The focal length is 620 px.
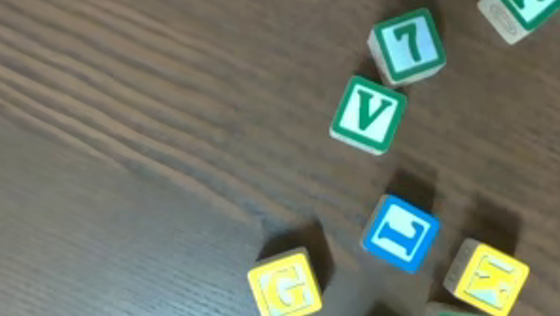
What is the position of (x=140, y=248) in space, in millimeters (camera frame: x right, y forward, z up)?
(-73, 339, -49)

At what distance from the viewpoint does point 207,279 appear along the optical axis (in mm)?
336

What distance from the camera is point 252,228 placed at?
33.5 cm

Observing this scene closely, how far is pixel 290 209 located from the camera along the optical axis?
1.097ft

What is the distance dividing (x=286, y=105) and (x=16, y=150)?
145mm

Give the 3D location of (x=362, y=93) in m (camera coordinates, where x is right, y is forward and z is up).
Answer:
(0.041, 0.304, 0.031)

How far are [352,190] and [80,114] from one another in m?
0.150

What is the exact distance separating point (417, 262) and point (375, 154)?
6.5 cm

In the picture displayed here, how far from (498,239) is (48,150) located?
0.247 meters

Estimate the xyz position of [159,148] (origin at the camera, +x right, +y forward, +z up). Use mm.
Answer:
(-63, 340, 4)

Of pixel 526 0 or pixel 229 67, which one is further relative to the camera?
pixel 229 67

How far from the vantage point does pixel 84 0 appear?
34.6 centimetres

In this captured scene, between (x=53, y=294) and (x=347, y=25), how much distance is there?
21.3cm

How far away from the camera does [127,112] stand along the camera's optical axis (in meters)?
0.342

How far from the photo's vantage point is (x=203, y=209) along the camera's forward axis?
337 mm

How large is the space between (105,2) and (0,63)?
0.207 ft

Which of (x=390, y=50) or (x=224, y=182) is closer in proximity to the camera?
(x=390, y=50)

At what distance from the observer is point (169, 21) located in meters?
0.343

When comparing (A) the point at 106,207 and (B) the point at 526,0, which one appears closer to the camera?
(B) the point at 526,0

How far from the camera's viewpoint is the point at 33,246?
34.3cm

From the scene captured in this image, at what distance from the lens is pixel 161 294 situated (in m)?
0.337
